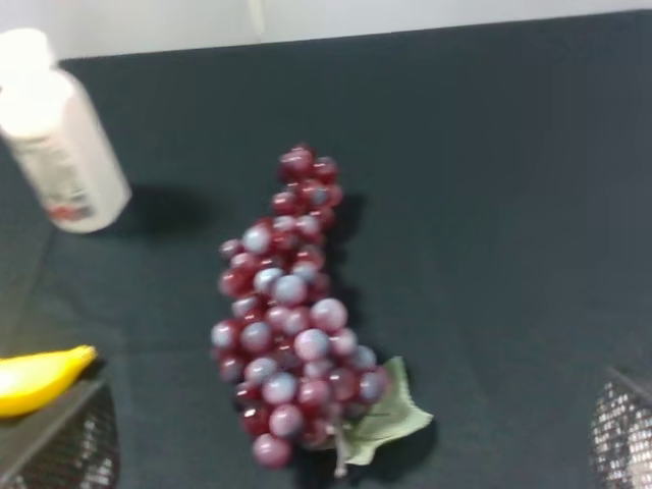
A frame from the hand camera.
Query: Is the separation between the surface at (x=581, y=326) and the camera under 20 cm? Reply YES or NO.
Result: NO
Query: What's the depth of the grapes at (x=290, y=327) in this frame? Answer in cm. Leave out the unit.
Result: 36.5
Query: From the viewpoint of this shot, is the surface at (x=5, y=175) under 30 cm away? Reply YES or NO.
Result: NO
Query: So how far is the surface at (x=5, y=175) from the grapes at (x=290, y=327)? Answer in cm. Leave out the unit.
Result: 34.1
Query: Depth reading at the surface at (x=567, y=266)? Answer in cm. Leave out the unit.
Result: 44.2
